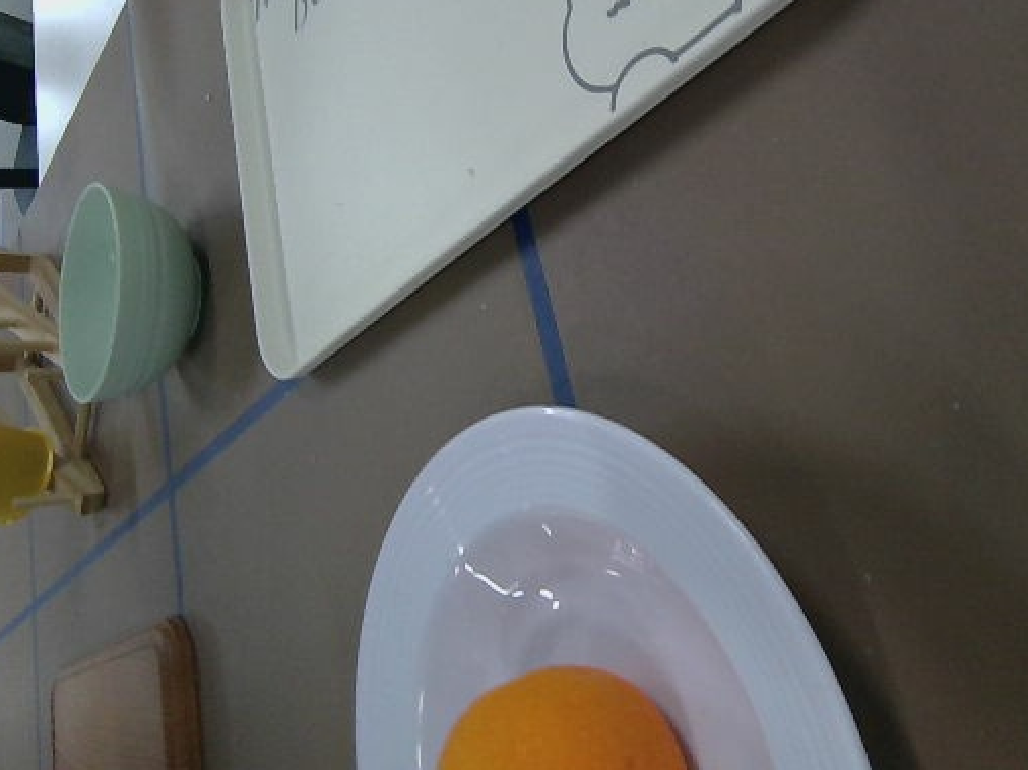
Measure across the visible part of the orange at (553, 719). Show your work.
Actual span ≈ 5.7 cm
Endpoints: (460, 719), (665, 719)
Apparent span = 665 − 460 = 205 px
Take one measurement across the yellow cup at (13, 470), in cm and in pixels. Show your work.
Actual span ≈ 7.1 cm
Endpoints: (13, 427), (13, 521)
Apparent span = 521 − 427 = 94 px
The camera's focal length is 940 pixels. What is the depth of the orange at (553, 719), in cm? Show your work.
Distance from the camera = focal length × actual span ÷ apparent span = 940 × 5.7 ÷ 205 = 26.1 cm
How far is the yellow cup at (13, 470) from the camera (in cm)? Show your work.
Distance from the camera = focal length × actual span ÷ apparent span = 940 × 7.1 ÷ 94 = 71.0 cm
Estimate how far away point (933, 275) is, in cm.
22.3
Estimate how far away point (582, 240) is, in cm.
31.8
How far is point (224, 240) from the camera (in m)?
0.560
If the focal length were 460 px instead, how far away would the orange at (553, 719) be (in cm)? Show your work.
Distance from the camera = focal length × actual span ÷ apparent span = 460 × 5.7 ÷ 205 = 12.8 cm
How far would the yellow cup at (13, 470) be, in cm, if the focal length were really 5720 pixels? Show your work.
Distance from the camera = focal length × actual span ÷ apparent span = 5720 × 7.1 ÷ 94 = 432.0 cm
